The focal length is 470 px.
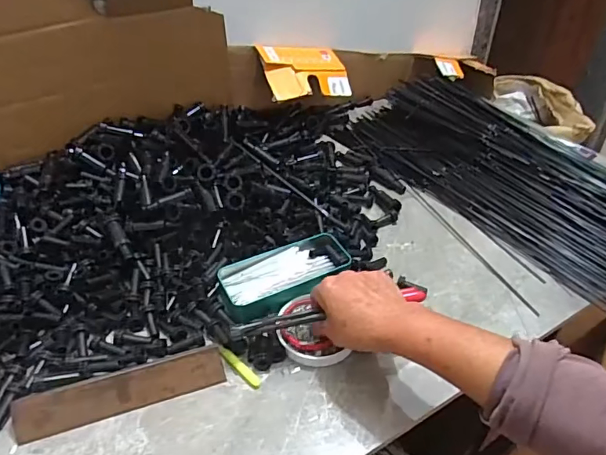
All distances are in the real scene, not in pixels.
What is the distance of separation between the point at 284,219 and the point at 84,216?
258 millimetres

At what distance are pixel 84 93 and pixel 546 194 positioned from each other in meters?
0.743

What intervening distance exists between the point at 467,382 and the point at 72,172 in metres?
0.595

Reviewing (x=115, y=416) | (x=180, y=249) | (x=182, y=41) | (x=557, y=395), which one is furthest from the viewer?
(x=182, y=41)

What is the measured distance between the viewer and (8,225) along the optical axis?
63.7 cm

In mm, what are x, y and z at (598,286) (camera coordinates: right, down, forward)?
(383, 77, 589)

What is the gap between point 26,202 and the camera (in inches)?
24.99

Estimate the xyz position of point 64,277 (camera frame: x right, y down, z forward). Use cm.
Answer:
(-27.0, 5.7, 55.6)

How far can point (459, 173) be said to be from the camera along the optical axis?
30.80 inches

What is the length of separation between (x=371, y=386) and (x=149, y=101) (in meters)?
0.602

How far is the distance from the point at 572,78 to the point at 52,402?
7.237ft

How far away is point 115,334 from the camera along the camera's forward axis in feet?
1.715

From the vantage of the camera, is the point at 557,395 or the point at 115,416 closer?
the point at 557,395

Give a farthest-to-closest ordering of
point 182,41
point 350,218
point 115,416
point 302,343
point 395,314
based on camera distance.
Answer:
point 182,41 > point 350,218 > point 302,343 > point 115,416 > point 395,314

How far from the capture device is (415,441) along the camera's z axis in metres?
1.204

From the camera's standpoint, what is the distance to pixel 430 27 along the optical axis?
1137 millimetres

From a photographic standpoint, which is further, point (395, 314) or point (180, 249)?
point (180, 249)

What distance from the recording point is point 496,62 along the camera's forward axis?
90.18 inches

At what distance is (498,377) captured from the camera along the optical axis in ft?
1.087

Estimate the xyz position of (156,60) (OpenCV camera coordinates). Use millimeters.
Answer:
(-231, -265, 765)

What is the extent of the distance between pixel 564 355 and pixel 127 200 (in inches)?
21.77

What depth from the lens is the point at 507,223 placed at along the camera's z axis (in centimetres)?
68.9

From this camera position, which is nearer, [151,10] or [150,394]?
[150,394]
